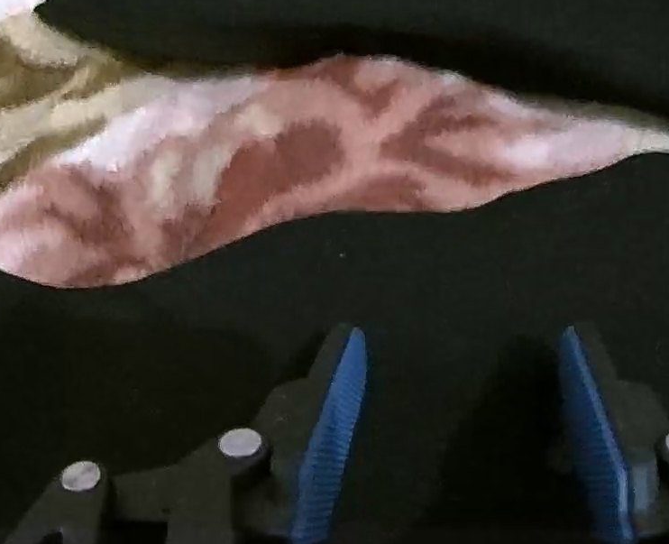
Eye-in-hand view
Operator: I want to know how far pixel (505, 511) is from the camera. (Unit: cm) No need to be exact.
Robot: Depth: 11 cm.
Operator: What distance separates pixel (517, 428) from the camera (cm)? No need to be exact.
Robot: Its depth is about 12 cm.
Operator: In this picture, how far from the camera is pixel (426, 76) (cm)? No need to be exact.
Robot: Looks like 20 cm.
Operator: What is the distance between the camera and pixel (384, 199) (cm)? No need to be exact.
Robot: Somewhere near 16 cm.
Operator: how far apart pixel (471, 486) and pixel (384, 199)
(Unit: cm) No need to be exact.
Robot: About 9 cm apart.
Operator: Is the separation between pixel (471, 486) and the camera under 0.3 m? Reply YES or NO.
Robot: YES.
